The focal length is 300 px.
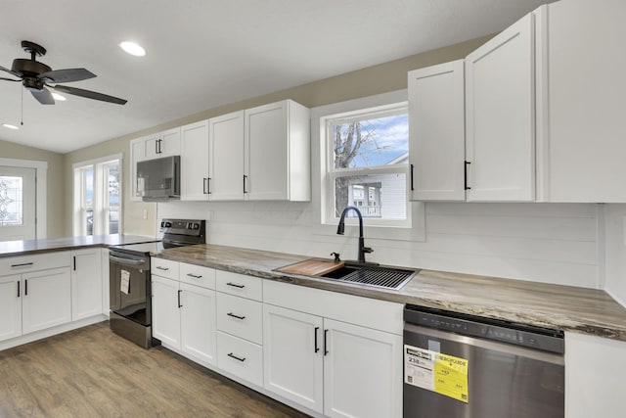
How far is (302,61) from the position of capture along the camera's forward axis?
7.28 ft

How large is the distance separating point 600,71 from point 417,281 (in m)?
1.19

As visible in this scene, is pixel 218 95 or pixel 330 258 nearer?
pixel 330 258

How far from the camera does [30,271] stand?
2805mm

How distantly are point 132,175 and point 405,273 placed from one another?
3180mm

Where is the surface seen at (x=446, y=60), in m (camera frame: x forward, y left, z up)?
(1.92, -0.86, 0.96)

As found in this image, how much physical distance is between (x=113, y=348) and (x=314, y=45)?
10.3 feet

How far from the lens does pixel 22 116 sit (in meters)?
3.93

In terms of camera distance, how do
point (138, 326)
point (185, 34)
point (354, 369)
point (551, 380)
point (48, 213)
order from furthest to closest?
point (48, 213)
point (138, 326)
point (185, 34)
point (354, 369)
point (551, 380)

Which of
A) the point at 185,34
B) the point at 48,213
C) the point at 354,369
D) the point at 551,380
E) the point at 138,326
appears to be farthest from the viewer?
the point at 48,213

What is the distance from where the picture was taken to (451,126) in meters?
1.62

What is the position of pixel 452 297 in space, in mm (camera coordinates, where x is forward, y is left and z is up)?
(1387, -649, -410)

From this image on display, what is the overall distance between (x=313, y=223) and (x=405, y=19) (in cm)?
153

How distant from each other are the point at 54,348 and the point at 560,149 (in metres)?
4.13

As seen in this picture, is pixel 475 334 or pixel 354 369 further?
pixel 354 369

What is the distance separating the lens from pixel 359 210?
223 centimetres

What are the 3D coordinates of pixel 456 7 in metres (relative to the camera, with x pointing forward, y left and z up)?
(1.59, -0.76, 1.07)

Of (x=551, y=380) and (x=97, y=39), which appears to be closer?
(x=551, y=380)

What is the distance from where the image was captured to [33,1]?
1.85 meters

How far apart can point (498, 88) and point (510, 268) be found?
1.00m

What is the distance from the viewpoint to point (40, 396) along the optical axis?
2102 mm

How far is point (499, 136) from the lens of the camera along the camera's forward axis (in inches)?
56.0

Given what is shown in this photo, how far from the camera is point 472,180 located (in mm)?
1541
